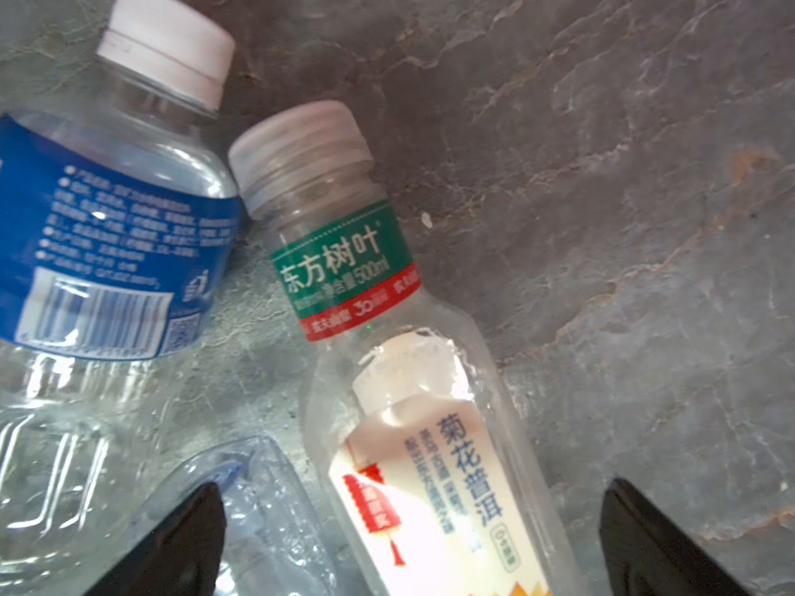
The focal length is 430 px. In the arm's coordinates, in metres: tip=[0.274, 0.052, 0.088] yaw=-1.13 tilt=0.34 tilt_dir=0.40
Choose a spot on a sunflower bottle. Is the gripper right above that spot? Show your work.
Sunflower bottle: pixel (421, 453)
Going straight down, the gripper lands at: (402, 460)
Offset right in the image ~ 0.005 m
Offset up in the image ~ 0.001 m
Image right, in the arm's axes = (cos(yaw), sin(yaw)) = (cos(-1.13), sin(-1.13)) = (0.427, -0.904)
Image up, in the arm's axes = (-sin(yaw), cos(yaw)) = (0.904, 0.427)
Move = offset right * image right + offset up * image up = 0.005 * (0.427, -0.904) + 0.001 * (0.904, 0.427) = (0.003, -0.004) m
Goal = tip + move = (0.274, 0.052) + (0.003, -0.004) = (0.277, 0.048) m
Distance to move = sqrt(0.003**2 + (-0.004)**2) = 0.005 m
Lined up (within 0.02 m)? 0.005 < 0.02, so yes
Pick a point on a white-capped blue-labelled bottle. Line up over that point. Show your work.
White-capped blue-labelled bottle: pixel (87, 255)
Going straight down, the gripper lands at: (402, 460)
Offset right in the image ~ -0.074 m
Offset up in the image ~ 0.052 m
Image right, in the arm's axes = (cos(yaw), sin(yaw)) = (cos(-1.13), sin(-1.13)) = (0.427, -0.904)
Image up, in the arm's axes = (-sin(yaw), cos(yaw)) = (0.904, 0.427)
Move = offset right * image right + offset up * image up = -0.074 * (0.427, -0.904) + 0.052 * (0.904, 0.427) = (0.015, 0.089) m
Goal = tip + move = (0.274, 0.052) + (0.015, 0.089) = (0.289, 0.141) m
Distance to move = sqrt(0.015**2 + 0.089**2) = 0.090 m
Lined up before moving (within 0.02 m)? 0.090 >= 0.02, so no
